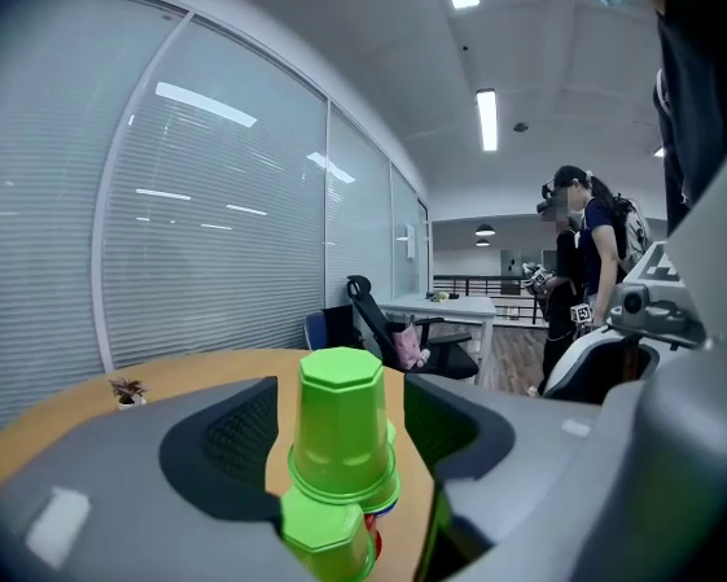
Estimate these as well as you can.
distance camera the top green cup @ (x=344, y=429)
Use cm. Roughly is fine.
Around 9 cm.
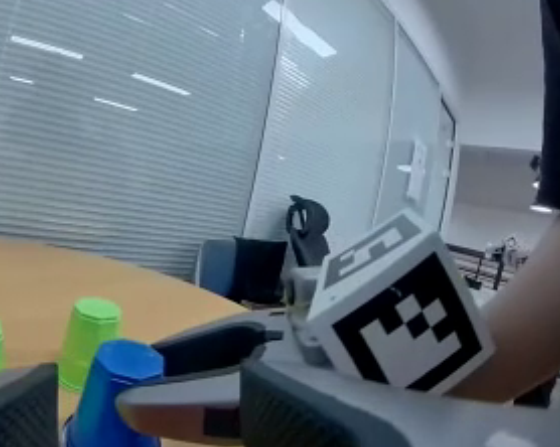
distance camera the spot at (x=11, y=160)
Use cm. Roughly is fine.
Around 54 cm.
